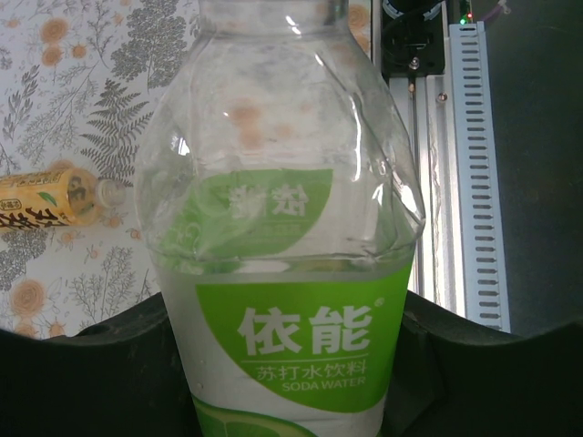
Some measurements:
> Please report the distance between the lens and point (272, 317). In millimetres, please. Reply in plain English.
Point (272, 317) appears at a camera distance of 67 mm.
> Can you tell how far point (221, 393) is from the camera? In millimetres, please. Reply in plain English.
In this image, the depth of point (221, 393) is roughly 77 mm.
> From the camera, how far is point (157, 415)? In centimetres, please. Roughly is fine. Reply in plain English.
Point (157, 415) appears at a camera distance of 7 cm.
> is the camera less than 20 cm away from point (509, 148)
No
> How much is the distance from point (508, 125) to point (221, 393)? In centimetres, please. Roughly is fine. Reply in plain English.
The distance from point (508, 125) to point (221, 393) is 43 cm.
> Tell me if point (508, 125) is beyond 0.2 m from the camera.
Yes
